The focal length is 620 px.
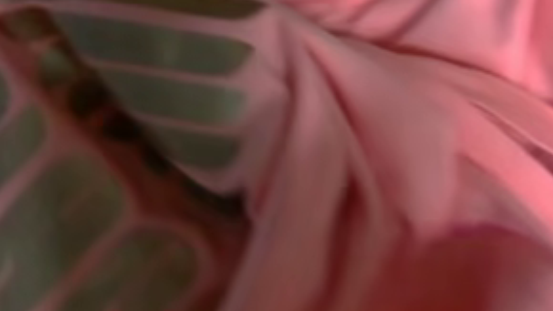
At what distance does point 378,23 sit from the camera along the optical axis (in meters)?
0.20

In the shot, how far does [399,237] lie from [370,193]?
0.01 m

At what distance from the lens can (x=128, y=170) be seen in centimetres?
14.9

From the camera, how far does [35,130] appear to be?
0.492ft

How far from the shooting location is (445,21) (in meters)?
0.19

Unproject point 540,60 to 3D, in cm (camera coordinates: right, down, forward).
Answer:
(8.0, -2.9, 18.3)

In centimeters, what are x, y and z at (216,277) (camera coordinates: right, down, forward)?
(-1.4, 2.9, 14.5)

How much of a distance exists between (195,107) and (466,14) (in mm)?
94

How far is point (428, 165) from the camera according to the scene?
5.88 inches

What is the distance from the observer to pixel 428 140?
151 mm

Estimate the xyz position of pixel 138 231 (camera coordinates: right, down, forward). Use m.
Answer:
(-0.031, 0.018, 0.144)

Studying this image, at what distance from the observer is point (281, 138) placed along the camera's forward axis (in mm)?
144

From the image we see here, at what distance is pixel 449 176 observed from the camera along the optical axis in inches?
5.88

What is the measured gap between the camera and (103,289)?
14.3 centimetres
